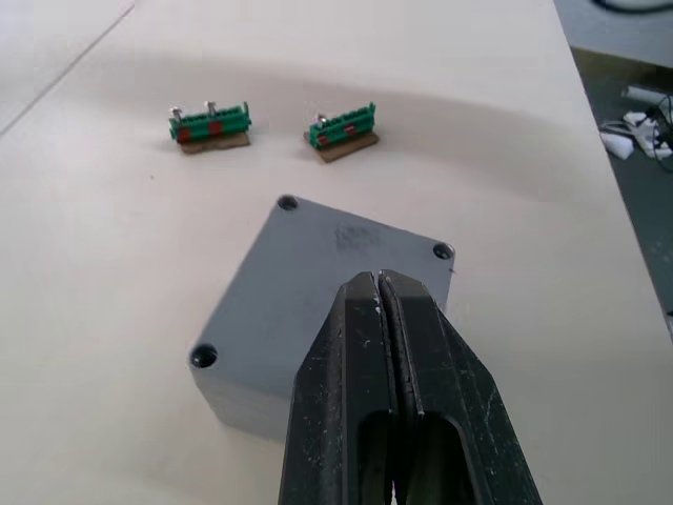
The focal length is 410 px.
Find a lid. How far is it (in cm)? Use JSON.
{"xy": [317, 289], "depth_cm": 13.0}
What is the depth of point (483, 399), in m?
0.061
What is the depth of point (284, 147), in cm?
24.7
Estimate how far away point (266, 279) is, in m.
0.130
